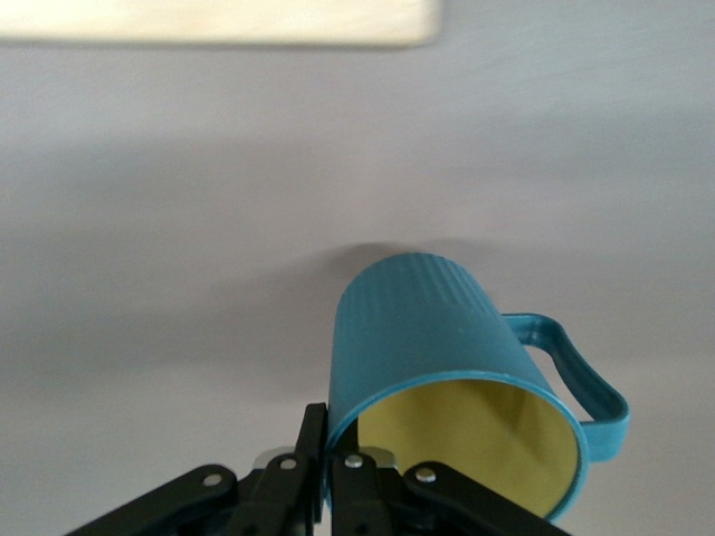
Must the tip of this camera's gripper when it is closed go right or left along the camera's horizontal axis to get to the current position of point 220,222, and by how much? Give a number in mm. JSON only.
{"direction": "left", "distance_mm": 63}

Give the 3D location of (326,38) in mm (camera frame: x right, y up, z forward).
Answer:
(-15, 105, 194)

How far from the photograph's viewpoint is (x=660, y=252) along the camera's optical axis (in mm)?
246

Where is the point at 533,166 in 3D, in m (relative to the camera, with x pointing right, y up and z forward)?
(0.091, 0.054, 0.227)

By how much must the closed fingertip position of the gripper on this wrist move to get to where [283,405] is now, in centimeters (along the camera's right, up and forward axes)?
(-3.7, -2.5, 10.6)

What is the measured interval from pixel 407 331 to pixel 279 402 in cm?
15.3

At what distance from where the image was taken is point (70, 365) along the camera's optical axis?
25.2cm

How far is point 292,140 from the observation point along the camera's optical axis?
217 mm

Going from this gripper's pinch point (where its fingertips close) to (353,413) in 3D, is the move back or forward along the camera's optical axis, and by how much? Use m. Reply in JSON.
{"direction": "back", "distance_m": 0.036}

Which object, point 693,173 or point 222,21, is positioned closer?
point 222,21

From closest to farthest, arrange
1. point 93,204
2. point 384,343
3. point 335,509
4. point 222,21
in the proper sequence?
1. point 335,509
2. point 384,343
3. point 222,21
4. point 93,204

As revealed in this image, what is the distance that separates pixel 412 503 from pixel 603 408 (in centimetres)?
9.4

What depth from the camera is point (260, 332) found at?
25.2 centimetres

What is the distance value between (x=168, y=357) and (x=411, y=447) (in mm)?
153

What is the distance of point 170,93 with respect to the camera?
20.7 cm

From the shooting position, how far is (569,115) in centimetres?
21.9

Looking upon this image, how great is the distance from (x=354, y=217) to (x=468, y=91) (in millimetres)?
85

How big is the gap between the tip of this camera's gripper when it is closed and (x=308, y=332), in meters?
0.095

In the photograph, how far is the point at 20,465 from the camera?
10.72 inches

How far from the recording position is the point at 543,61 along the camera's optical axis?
0.210 m

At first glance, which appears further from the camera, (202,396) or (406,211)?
(202,396)

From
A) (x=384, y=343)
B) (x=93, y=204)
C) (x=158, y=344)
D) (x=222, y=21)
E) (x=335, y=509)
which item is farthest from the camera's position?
(x=158, y=344)

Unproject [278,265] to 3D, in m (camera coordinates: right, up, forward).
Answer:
(-0.045, 0.003, 0.239)

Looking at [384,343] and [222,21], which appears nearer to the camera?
[384,343]

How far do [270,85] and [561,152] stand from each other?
15.2 cm

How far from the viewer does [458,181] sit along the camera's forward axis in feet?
0.748

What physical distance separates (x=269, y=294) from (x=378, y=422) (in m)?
0.095
